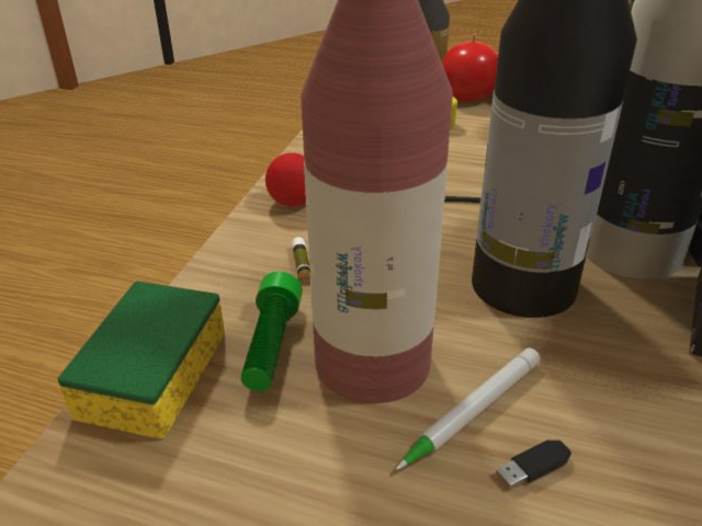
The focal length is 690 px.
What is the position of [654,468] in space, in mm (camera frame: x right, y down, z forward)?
(166, 113, 392)

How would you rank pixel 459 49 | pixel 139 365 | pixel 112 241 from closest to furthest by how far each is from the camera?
1. pixel 139 365
2. pixel 459 49
3. pixel 112 241

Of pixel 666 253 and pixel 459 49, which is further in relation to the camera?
pixel 459 49

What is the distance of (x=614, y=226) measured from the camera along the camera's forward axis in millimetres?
516

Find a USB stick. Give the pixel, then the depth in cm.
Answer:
[534, 462], 38.5 cm

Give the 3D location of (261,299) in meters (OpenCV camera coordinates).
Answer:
(-0.063, 0.026, 0.483)

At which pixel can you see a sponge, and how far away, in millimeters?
(144,359), 409 millimeters

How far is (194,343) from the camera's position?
1.415 feet

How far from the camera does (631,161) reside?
1.591ft

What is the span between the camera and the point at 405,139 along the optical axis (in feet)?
1.072

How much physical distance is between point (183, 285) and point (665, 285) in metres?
0.358

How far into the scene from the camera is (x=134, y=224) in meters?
2.049

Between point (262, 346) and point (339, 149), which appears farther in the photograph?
point (262, 346)

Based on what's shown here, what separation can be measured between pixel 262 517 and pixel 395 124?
21.4 cm

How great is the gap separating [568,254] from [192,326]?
249 mm

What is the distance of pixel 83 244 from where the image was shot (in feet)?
6.437

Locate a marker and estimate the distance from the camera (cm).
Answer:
(472, 406), 41.3 cm

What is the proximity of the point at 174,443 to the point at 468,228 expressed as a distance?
30.4 cm

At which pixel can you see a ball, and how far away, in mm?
(286, 180), 586 mm

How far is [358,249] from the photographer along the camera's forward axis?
14.26 inches

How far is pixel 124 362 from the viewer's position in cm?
40.8
